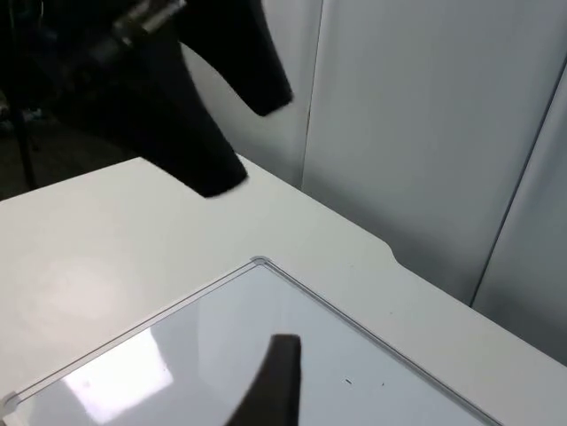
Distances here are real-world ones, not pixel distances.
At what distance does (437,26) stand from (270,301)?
43.7 cm

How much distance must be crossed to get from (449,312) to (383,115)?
32.1cm

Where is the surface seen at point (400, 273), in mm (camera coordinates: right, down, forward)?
(181, 69, 829)

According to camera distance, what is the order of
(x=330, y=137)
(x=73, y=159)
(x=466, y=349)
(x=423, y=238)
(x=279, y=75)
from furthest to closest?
(x=73, y=159) > (x=330, y=137) > (x=423, y=238) > (x=466, y=349) > (x=279, y=75)

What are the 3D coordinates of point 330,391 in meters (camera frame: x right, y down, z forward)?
(0.056, 0.189, 0.627)

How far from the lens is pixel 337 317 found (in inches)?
28.66

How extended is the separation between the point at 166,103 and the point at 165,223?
0.706 m

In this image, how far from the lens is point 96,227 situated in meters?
0.849

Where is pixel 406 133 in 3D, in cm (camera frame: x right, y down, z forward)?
(19.1, -14.7, 83.9)

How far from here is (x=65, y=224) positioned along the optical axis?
0.848 meters

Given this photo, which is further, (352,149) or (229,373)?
(352,149)

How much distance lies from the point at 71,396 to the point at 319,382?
0.276 m

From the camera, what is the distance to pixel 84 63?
173 millimetres

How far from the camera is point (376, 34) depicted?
81.1 centimetres

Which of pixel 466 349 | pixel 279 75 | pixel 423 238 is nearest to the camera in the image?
pixel 279 75

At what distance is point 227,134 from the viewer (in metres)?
1.178

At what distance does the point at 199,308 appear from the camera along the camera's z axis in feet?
2.353

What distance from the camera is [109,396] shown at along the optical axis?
0.596 m

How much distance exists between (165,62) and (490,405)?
1.969ft

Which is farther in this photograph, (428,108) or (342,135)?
(342,135)

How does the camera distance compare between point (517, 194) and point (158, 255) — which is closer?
point (517, 194)

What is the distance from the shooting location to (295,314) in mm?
724

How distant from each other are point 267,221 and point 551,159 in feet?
1.419
